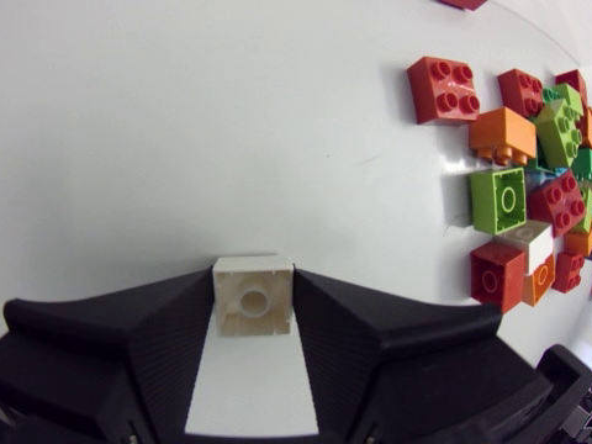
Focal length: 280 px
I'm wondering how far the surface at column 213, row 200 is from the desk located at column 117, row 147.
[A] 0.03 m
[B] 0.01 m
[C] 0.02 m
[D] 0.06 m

D

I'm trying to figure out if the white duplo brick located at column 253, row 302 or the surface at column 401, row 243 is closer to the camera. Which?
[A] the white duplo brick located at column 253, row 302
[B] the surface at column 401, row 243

A

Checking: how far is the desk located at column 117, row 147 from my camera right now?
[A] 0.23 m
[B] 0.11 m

B

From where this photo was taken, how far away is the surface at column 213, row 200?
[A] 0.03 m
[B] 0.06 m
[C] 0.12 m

C

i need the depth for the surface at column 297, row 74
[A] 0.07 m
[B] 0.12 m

B

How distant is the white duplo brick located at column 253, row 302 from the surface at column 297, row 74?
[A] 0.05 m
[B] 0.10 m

B

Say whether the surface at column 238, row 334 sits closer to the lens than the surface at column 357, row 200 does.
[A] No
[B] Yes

B

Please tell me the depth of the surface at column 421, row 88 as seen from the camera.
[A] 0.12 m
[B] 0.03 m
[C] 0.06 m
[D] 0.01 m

A

